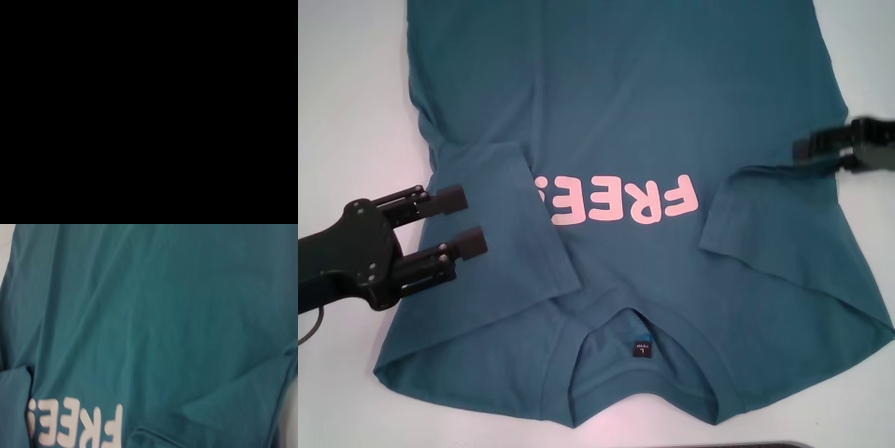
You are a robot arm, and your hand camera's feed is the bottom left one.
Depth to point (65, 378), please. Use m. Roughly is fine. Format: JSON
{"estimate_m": 0.34}
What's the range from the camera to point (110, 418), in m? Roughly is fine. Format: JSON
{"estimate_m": 0.29}
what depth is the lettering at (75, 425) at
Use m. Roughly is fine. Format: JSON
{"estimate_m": 0.32}
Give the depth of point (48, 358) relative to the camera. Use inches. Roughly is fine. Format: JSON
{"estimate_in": 15}
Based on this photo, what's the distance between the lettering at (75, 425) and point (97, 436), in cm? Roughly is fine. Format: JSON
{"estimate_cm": 4}
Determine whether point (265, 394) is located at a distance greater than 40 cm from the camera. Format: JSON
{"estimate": false}
